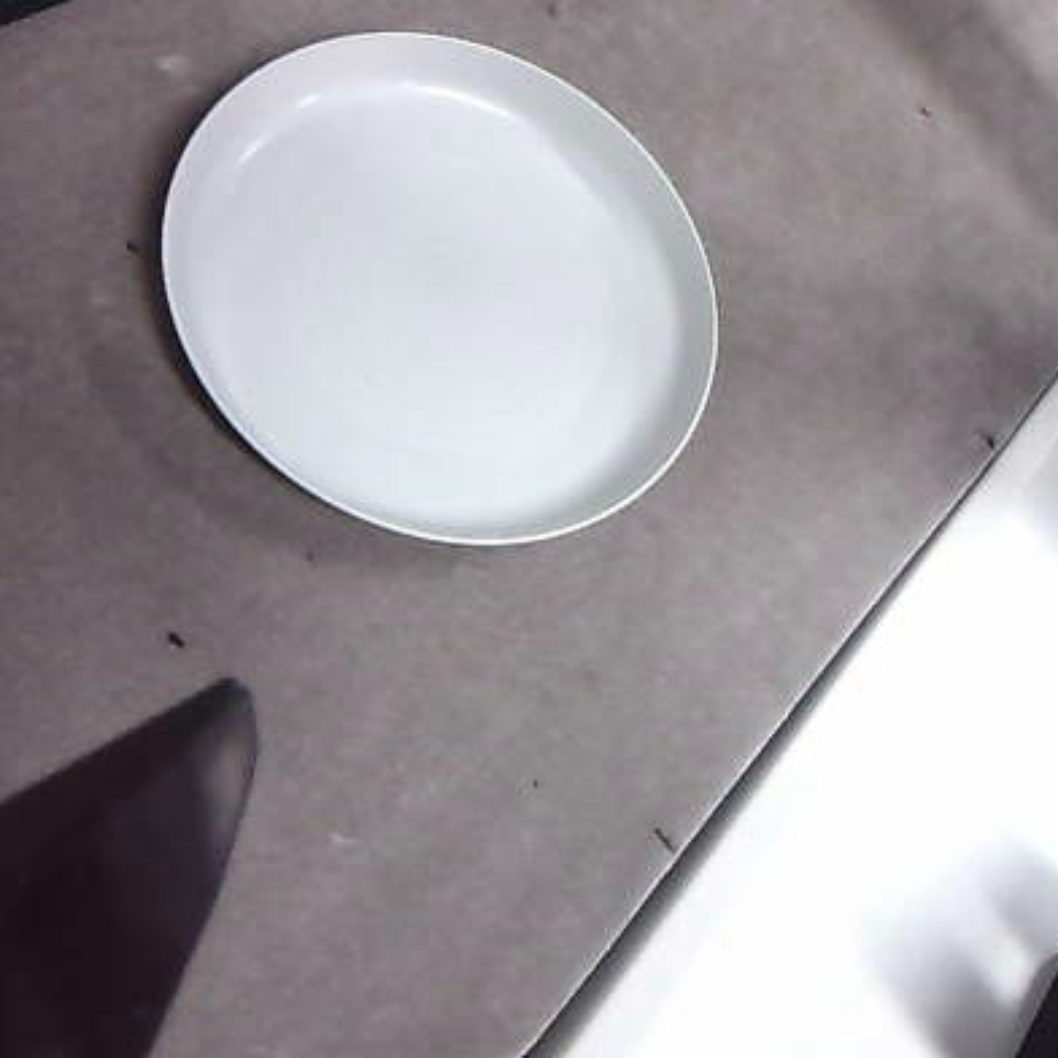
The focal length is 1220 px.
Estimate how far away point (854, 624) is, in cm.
45.4
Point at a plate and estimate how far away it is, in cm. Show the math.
Position in the image: (449, 276)
Edges: (184, 147), (692, 429)
Size in pixels = sqrt((692 - 184)^2 + (429 - 147)^2) = 581 px
Real size ≈ 18.8 cm
Distance = focal length * real size / size in pixels = 1220 * 18.8 / 581 = 39.5 cm
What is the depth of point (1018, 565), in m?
0.50
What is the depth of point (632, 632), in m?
0.41
